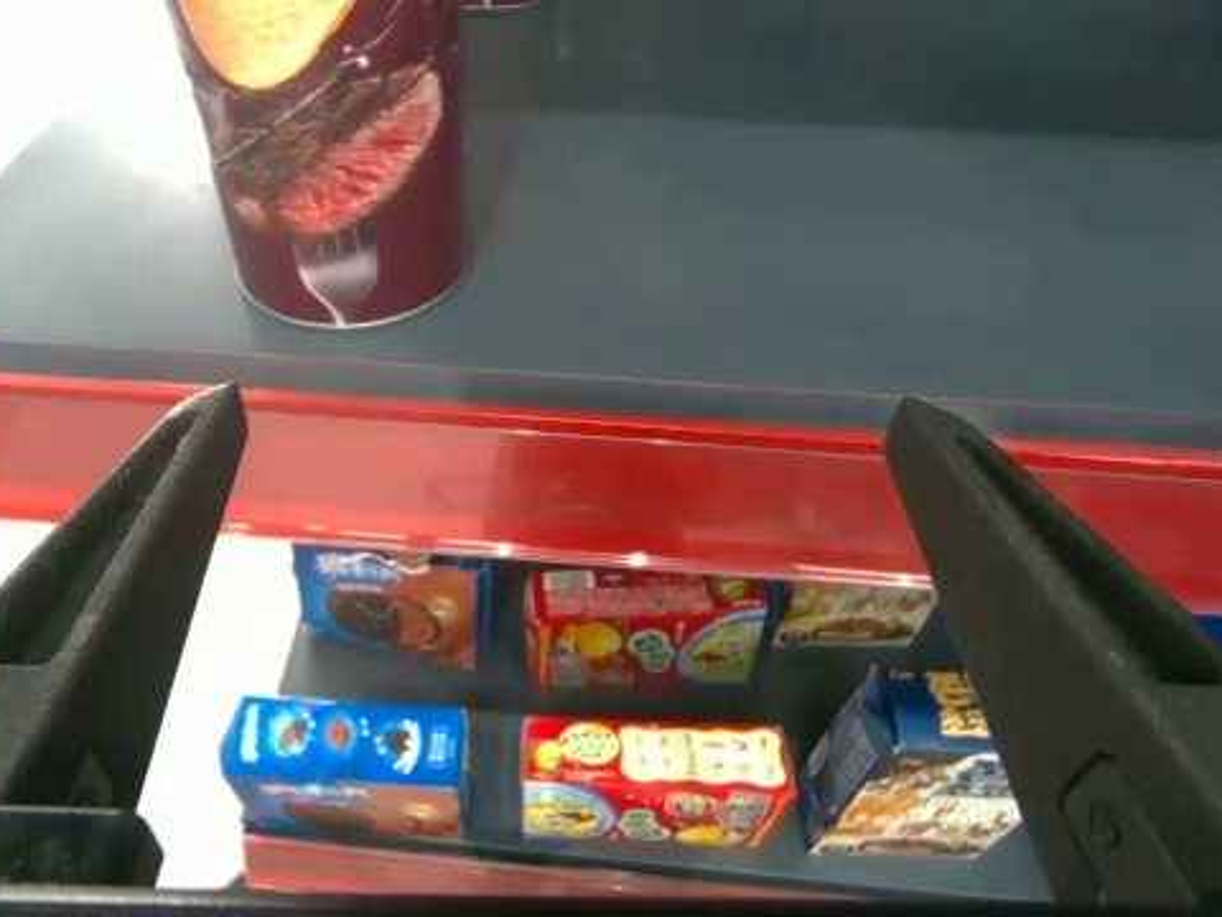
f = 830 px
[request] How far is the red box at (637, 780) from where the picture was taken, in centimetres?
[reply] approx. 48.1 cm
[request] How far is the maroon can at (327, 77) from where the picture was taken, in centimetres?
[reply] approx. 17.9 cm
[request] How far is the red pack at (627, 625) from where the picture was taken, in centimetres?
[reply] approx. 56.3 cm
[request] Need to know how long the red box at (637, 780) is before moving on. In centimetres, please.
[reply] approx. 15.5 cm
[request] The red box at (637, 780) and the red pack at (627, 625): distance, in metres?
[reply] approx. 0.111 m
